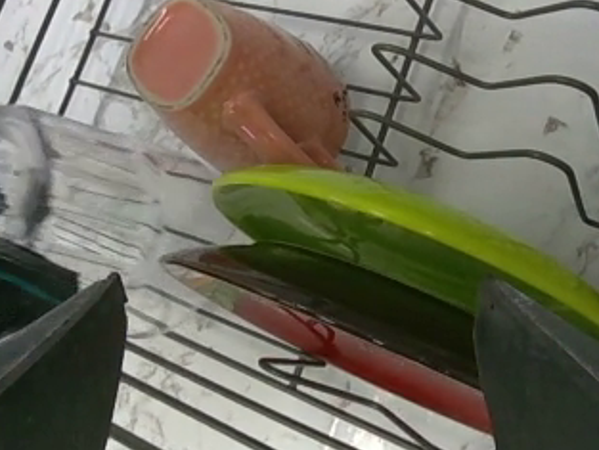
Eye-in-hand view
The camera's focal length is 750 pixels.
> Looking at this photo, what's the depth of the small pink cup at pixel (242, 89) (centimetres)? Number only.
27.6
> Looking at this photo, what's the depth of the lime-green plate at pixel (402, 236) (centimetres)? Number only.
19.0
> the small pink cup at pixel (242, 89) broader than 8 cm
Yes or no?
no
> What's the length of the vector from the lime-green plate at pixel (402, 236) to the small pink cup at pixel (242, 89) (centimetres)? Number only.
11.1
